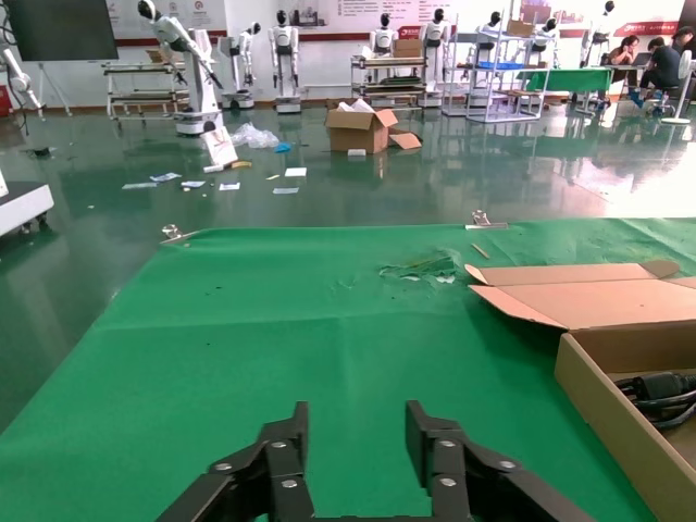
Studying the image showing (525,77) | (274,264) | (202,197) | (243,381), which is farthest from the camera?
(525,77)

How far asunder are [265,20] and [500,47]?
2841 millimetres

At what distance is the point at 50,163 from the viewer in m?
3.72

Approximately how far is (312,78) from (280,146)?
1.95m

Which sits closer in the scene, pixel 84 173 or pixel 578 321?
pixel 578 321

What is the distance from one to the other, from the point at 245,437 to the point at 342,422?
9.2 centimetres

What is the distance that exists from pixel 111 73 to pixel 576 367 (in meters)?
5.94

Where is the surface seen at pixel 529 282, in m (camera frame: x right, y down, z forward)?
(0.264, 0.033, 0.611)

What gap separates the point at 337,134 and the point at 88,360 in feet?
11.53

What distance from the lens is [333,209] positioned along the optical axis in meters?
2.86

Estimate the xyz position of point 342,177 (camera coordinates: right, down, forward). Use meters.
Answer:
(-0.024, -0.633, 3.339)

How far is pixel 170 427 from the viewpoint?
1.335 feet

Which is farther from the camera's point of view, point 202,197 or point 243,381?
point 202,197

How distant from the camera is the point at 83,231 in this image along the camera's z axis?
8.226 ft

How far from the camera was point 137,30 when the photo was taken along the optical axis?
5.09m

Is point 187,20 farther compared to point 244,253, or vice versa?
point 187,20

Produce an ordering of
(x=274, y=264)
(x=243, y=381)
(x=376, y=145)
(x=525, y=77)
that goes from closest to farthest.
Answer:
1. (x=243, y=381)
2. (x=274, y=264)
3. (x=376, y=145)
4. (x=525, y=77)

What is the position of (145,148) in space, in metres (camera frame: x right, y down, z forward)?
(-1.960, -1.083, 4.159)

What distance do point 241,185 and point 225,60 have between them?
2821 millimetres

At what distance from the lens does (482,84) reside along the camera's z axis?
190.68 inches

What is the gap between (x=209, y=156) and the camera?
390.2 centimetres

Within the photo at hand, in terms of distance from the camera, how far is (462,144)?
4083 mm

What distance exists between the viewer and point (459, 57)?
5.08m
